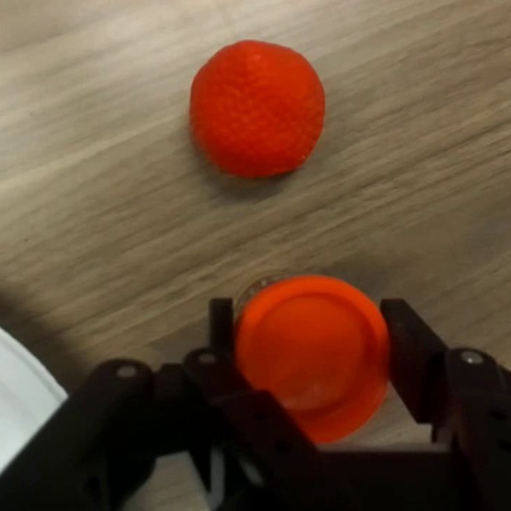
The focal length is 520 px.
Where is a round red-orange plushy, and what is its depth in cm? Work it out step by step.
Position in the image: (257, 108)
Opposite edges: (189, 104), (325, 115)
Span in the image = √((325 - 189)² + (115 - 104)²) = 136 px
Real span ≈ 4.3 cm
Depth = focal length · real span / span in the image = 520 · 4.3 / 136 = 16.4 cm
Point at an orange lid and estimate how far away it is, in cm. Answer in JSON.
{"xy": [315, 355], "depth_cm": 15.6}
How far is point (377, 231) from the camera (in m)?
0.207
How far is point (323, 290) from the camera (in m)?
0.153
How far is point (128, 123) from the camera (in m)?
0.196
